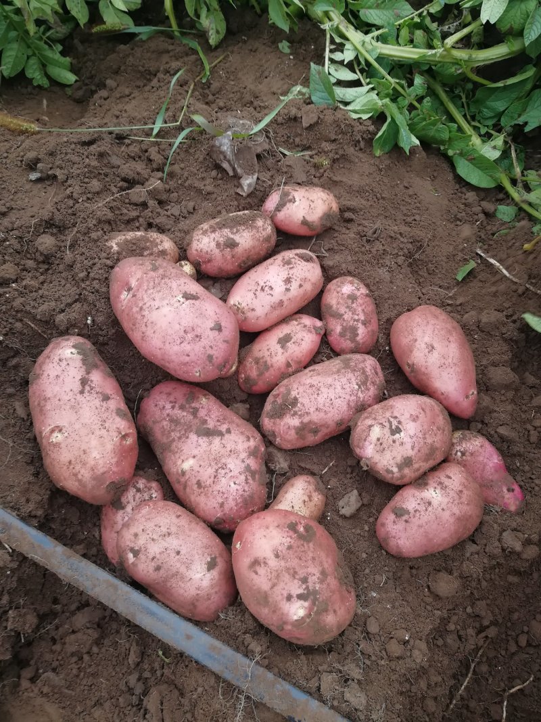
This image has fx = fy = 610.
<question>Depth reading at the pile of potato @ (289, 420) (m)? Roughly is fine. Tell me briefly.</question>
<answer>0.49 m, roughly.</answer>
<question>the depth at the potato @ (82, 421) (m)? Roughly is fine. Tell me briefly.</question>
<answer>0.46 m.</answer>
<question>how wide the pile of potato @ (289, 420) is (m)? Roughly is fine. Tell me briefly.</question>
<answer>Something like 0.39 m.</answer>
<question>Let's figure out how wide the potato @ (82, 421) is. In m, please. Roughly is fine. Tell me briefly.</question>
<answer>Somewhere near 0.07 m.</answer>
<question>Check the length of the potato @ (82, 421). In m, please. Roughly is fine. Tell me briefly.</question>
<answer>0.13 m, roughly.</answer>
